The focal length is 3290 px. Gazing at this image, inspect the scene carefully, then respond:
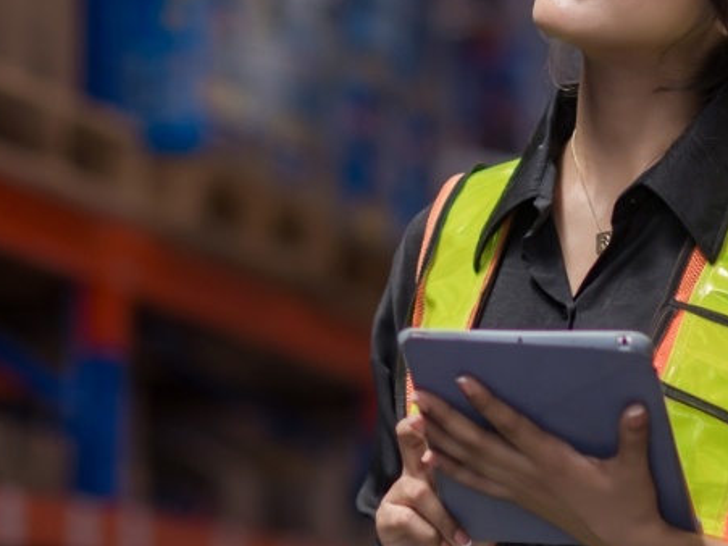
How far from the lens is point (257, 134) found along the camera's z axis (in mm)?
7444

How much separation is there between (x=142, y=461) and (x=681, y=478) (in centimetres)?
669

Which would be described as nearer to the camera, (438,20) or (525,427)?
(525,427)

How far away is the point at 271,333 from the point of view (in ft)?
27.8

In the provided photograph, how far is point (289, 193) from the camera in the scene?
786 centimetres

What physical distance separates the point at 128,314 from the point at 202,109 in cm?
53

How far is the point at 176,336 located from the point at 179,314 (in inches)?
41.5

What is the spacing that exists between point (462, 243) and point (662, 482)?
13.5 inches

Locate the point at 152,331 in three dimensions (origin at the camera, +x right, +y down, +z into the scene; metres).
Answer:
(-0.56, 0.16, 8.75)

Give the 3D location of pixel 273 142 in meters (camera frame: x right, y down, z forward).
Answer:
(-0.21, -0.30, 7.56)

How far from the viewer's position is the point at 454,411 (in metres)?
1.85

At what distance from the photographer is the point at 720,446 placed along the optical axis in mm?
1946

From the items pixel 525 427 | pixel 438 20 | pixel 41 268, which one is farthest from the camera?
pixel 438 20

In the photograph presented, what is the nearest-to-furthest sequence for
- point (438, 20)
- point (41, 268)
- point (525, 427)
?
point (525, 427)
point (41, 268)
point (438, 20)

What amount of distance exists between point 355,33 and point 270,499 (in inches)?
60.6

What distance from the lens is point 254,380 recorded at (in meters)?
9.83

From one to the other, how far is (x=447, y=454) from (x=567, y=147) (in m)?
0.36

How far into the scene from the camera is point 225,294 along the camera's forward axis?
811cm

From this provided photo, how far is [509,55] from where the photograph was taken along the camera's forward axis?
930 centimetres

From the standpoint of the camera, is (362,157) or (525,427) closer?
(525,427)

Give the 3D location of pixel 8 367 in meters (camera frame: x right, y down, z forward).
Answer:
(-0.75, 0.20, 6.96)

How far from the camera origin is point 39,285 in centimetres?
746

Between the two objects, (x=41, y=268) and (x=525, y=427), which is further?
(x=41, y=268)
